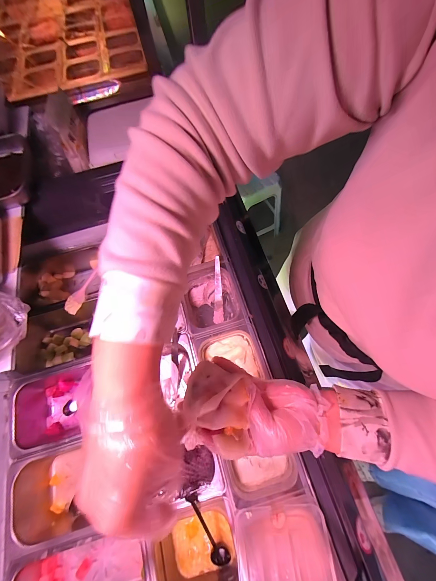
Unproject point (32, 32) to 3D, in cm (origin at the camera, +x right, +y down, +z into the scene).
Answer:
(-75.5, -105.4, 97.4)

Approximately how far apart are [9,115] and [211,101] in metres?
0.746

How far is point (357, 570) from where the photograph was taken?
15.62 inches

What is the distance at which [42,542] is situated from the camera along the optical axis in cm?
45.4

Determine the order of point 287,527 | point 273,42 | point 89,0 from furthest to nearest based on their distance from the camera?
point 89,0, point 287,527, point 273,42

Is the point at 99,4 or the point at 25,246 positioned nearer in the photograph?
the point at 25,246

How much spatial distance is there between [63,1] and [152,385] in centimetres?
161.0

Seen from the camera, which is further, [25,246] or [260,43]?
[25,246]

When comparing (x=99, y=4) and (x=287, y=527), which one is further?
(x=99, y=4)

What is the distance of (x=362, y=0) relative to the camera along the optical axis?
13.2cm

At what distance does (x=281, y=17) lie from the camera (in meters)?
0.149

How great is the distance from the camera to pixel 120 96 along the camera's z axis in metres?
0.663

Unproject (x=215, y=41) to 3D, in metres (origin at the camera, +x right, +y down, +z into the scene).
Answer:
(-0.001, -0.173, 0.166)

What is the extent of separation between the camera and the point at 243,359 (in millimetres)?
589

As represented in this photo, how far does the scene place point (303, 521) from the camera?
0.431m

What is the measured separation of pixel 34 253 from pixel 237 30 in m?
0.696

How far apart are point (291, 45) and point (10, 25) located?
1.422 metres

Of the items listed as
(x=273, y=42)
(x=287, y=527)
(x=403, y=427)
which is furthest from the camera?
(x=287, y=527)

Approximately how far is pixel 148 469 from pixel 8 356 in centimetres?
41.0

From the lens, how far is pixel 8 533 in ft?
1.516

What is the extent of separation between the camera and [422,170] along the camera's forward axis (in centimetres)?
17.5

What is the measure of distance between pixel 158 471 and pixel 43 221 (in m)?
0.626

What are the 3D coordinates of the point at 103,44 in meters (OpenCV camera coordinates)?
(-0.421, -0.903, 0.875)
